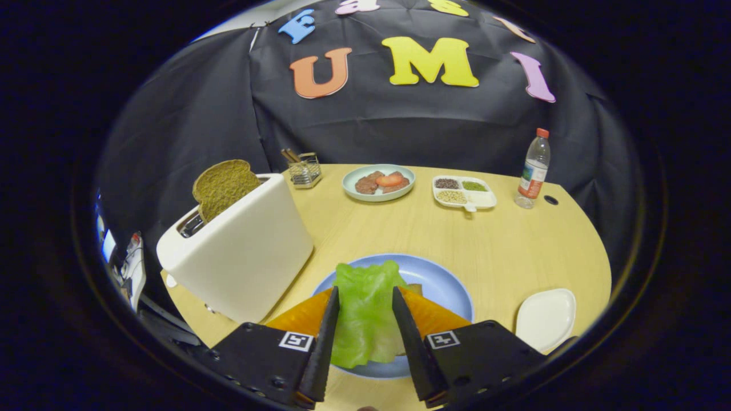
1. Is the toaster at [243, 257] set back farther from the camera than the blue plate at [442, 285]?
No.
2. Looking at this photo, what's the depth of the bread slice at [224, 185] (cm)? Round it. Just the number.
18
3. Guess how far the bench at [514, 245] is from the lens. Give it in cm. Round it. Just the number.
27
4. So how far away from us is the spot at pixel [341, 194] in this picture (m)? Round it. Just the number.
0.51
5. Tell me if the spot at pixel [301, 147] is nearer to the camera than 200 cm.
Yes.
